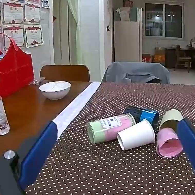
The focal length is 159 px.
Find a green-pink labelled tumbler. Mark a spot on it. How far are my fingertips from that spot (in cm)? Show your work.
Where the fingertips would meet: at (116, 119), depth ~ 13.1 cm
Green-pink labelled tumbler: at (110, 127), depth ~ 41.6 cm
Forward = object depth - fingertip depth = 41.6 - 13.1 = 28.5 cm
Right of the fingertips ~ -1.6 cm
Down from the fingertips ~ 10.0 cm
Total distance = sqrt(forward**2 + right**2 + down**2) = sqrt(28.5**2 + (-1.6)**2 + 10.0**2) = 30.2 cm
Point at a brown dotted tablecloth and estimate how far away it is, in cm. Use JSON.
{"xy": [115, 175], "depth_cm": 30.7}
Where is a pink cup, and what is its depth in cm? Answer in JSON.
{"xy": [168, 142], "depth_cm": 36.3}
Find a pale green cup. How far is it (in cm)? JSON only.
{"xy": [170, 117], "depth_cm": 42.9}
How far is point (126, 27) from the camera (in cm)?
392.2
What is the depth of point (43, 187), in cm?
25.2
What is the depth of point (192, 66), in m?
4.551
